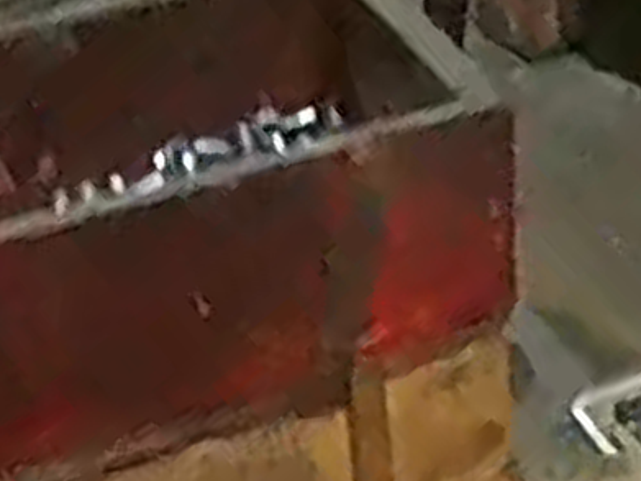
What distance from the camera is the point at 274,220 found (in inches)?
26.06

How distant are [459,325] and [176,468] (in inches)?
6.91

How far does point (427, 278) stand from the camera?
708 mm

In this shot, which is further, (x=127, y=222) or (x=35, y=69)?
(x=35, y=69)

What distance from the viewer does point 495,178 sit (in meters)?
0.681

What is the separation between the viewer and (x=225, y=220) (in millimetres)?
653

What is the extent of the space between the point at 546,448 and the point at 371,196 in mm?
359

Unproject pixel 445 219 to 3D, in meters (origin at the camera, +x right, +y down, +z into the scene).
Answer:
(0.066, -0.011, 0.687)

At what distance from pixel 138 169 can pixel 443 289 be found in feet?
0.878

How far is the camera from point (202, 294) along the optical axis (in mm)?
666

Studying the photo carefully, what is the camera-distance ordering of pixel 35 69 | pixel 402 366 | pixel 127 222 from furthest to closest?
pixel 35 69 → pixel 402 366 → pixel 127 222

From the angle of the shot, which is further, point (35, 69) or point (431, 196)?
point (35, 69)

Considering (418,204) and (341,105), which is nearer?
(418,204)

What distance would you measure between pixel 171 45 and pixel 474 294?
0.915 feet

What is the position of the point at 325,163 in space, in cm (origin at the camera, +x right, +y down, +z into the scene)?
(0.2, -3.9, 65.2)

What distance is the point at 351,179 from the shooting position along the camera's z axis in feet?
2.159

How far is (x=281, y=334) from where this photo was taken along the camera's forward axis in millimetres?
698

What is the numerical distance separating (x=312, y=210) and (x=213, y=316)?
0.246ft

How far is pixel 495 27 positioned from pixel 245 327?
2.280 meters

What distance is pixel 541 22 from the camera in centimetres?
283.9

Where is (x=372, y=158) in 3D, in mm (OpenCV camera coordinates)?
(26, -41, 654)

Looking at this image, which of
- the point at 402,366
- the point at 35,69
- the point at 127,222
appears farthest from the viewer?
the point at 35,69

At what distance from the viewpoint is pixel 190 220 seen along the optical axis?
64.7 centimetres
